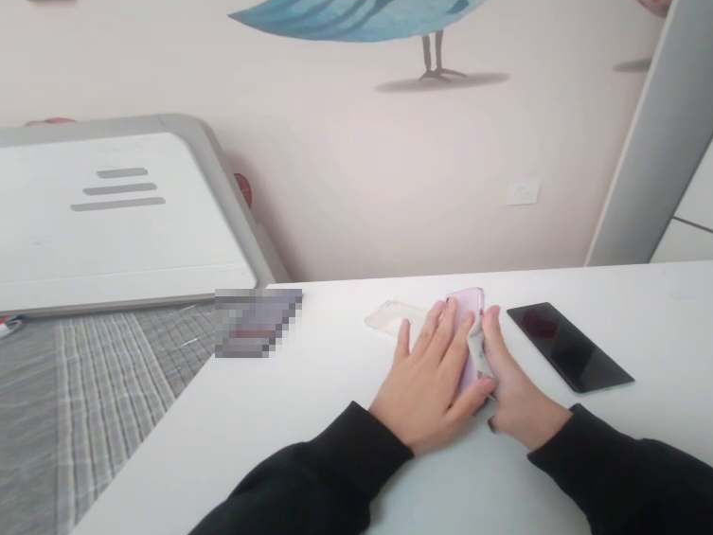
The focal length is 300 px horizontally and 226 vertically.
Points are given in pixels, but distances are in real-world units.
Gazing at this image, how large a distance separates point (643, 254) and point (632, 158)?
0.34 metres

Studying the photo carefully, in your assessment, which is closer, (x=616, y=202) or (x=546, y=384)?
(x=546, y=384)

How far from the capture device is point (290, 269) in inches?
42.68

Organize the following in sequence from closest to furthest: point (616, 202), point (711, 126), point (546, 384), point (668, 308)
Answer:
point (546, 384), point (668, 308), point (711, 126), point (616, 202)

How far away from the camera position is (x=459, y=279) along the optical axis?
0.55m

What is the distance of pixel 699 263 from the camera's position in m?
0.46

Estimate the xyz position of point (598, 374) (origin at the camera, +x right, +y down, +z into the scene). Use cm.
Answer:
(27.7, 16.3, 31.9)

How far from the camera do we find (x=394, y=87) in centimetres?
63.3

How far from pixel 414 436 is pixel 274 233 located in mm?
834

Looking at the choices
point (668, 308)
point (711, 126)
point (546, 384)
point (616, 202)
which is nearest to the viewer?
point (546, 384)

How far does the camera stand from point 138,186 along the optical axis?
0.71 m

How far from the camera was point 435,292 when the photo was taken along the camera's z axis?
511mm

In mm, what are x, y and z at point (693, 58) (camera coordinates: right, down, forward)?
(646, -533, 434)

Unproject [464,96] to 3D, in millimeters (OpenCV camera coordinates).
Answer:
(256, -543, 638)

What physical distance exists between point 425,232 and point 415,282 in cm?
40.9

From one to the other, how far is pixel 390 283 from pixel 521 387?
336 millimetres

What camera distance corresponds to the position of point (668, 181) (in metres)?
0.56

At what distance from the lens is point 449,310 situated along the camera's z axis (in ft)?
1.04

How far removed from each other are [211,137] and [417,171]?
1.576ft

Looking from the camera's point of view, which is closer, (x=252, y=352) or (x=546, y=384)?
(x=546, y=384)

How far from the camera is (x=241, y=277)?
85.9 cm

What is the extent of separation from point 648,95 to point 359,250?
899 mm
